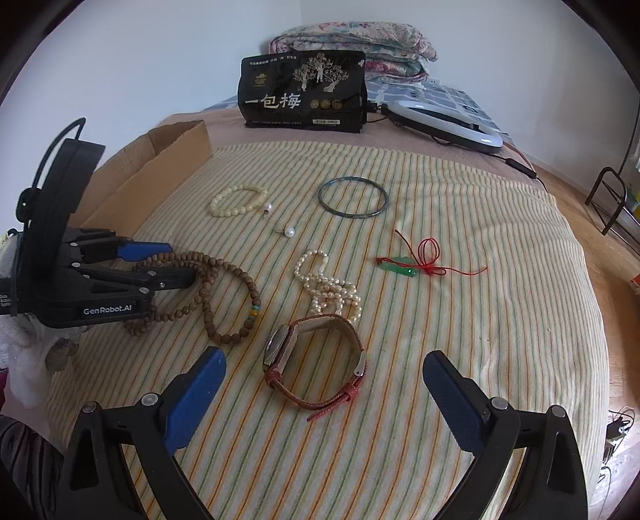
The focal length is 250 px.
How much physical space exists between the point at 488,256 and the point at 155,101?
0.873 meters

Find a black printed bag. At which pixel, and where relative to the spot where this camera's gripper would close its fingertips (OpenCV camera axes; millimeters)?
(304,96), offset (-31, -343, 203)

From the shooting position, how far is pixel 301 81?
0.317m

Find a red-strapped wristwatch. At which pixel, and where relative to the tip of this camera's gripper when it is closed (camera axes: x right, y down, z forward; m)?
(316,360), offset (-0.005, 0.014, 0.018)

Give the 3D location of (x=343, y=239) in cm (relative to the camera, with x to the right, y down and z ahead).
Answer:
(1.8, -3.3, 20.3)

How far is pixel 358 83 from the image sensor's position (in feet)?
0.960

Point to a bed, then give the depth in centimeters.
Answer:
(500, 320), 15.3 centimeters

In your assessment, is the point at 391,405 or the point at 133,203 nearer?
the point at 391,405

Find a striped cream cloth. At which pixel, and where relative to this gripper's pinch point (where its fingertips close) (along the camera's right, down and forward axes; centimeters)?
(405, 413), offset (4.8, 4.3, -0.6)

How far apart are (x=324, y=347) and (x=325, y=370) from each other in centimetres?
1.5

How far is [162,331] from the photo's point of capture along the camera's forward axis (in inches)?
6.24

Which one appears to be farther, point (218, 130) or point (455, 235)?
point (218, 130)

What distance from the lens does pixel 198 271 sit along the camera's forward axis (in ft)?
0.615

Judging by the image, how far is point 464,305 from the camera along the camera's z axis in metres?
0.163

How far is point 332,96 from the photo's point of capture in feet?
1.041

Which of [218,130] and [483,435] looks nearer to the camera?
[483,435]

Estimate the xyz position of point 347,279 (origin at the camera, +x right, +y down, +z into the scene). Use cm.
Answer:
(1.9, 0.0, 18.1)

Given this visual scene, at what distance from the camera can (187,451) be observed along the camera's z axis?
4.26 inches

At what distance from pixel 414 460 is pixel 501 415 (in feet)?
0.262

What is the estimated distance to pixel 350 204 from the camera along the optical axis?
0.756 ft

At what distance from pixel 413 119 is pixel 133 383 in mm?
505
